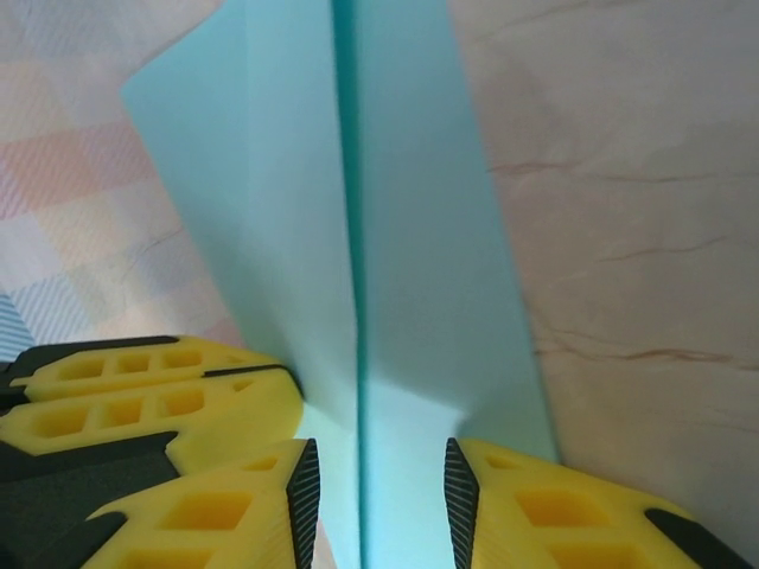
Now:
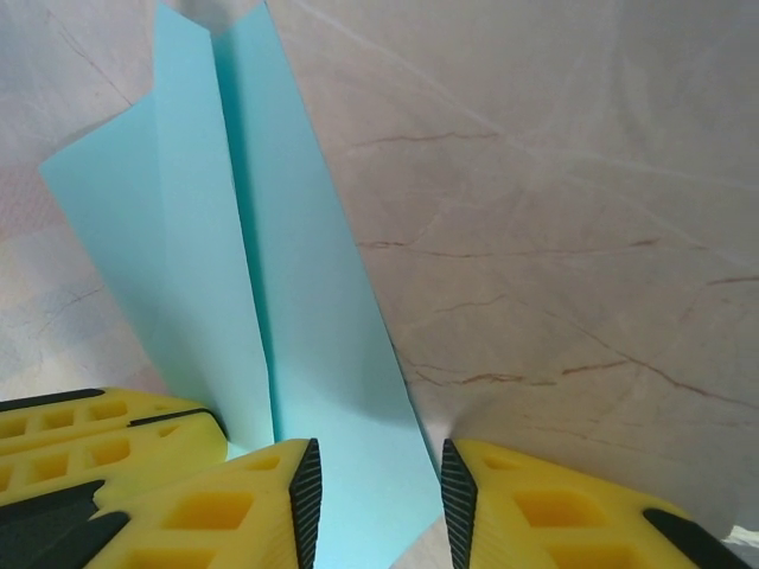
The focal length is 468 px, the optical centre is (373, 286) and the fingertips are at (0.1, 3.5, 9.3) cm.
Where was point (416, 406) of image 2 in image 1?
[548, 383]
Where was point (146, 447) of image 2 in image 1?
[219, 401]
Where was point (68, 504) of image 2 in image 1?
[139, 454]
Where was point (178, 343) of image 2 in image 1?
[259, 293]
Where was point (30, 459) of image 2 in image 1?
[105, 402]
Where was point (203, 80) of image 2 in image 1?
out of view
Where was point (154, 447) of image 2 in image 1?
[228, 401]
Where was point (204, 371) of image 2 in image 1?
[286, 325]
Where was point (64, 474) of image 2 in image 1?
[137, 421]
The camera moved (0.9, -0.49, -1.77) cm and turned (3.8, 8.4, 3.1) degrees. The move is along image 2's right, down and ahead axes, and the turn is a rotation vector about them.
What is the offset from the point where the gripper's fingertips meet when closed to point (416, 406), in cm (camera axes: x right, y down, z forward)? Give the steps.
Match in image 1: (548, 383)
Lens distortion: small
With the camera's turn undone = (548, 383) rotated by (-3.8, -8.4, -3.1) degrees = (481, 403)
Shift in x = 481 - 416 = 65 px
Pixels from centre = 481 - 373 = 108 px
Depth = (focal length × move right - pixels from centre × move ahead) / shift = (468 × 0.9 - 108 × (-1.77)) / 65 = (421.2 - (-191.16)) / 65 = 612.36 / 65 = 9.4 cm
Right of the camera = (x - centre x) × depth / focal length = (416 - 373) × 9.4 / 468 = 0.9 cm
Down from the camera = (y - centre y) × depth / focal length = (406 - 286) × 9.4 / 468 = 2.4 cm
Offset = (right, down, depth) - fingertips = (0.9, 2.4, 9.4) - (0.1, 3.5, 9.3) = (0.8, -1.1, 0.1) cm
Between the fingers? maybe
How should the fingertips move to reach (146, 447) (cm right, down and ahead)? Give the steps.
Match in image 1: (219, 401)
Lens distortion: small
With the camera's turn undone = (219, 401) rotated by (-3.8, -8.4, -3.1) degrees = (142, 454)
Shift in y = 454 - 447 = 7 px, too small to triangulate
Depth ≈ 11.6 cm
Right of the camera = (x - centre x) × depth / focal length = (146 - 373) × 11.6 / 468 = -5.6 cm
Down from the camera = (y - centre y) × depth / focal length = (447 - 286) × 11.6 / 468 = 4.0 cm
Offset = (right, down, depth) - fingertips = (-5.6, 4.0, 11.6) - (0.1, 3.5, 9.3) = (-5.7, 0.5, 2.3) cm
Between the fingers? no
